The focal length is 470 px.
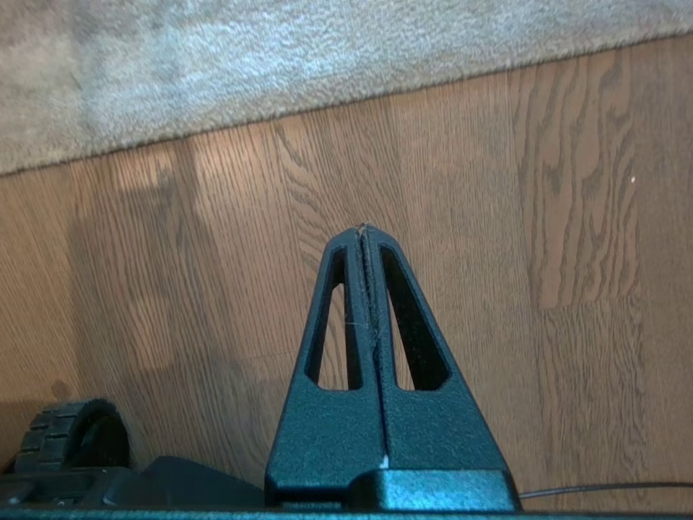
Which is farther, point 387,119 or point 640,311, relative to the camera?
point 640,311

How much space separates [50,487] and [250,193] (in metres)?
0.34

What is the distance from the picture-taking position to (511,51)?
0.48m

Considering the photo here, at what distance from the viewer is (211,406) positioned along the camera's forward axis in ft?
1.89

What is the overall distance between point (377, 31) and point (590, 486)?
0.60 metres

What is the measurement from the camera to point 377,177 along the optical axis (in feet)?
1.70

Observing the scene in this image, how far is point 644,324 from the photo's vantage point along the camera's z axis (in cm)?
55.7

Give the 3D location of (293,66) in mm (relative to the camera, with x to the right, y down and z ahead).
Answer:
(-56, -201, 485)

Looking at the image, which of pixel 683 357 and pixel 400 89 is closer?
pixel 400 89

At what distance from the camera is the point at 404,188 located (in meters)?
0.52

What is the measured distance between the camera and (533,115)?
19.85 inches

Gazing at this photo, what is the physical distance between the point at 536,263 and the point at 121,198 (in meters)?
0.48

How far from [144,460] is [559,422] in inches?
20.78

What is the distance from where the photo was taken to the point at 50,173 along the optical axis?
1.685 ft

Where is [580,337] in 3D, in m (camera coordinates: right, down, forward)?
(0.272, 0.091, 0.555)

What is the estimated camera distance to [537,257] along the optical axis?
535 mm

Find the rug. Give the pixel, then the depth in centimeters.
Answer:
[221,79], 48.6 centimeters
